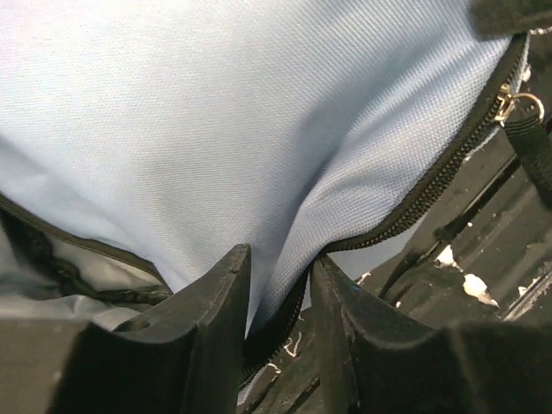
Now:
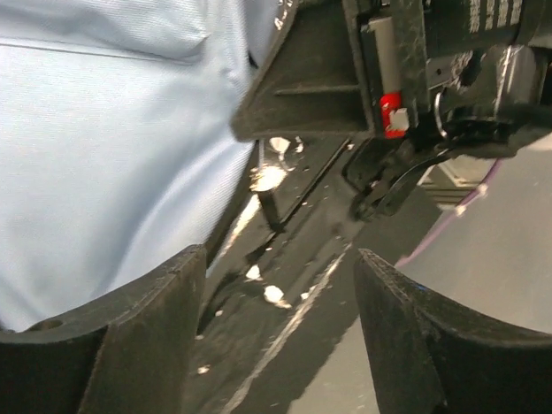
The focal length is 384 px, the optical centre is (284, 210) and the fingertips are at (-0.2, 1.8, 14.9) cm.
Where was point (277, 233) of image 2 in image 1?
[482, 201]
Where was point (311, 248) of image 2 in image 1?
[537, 224]
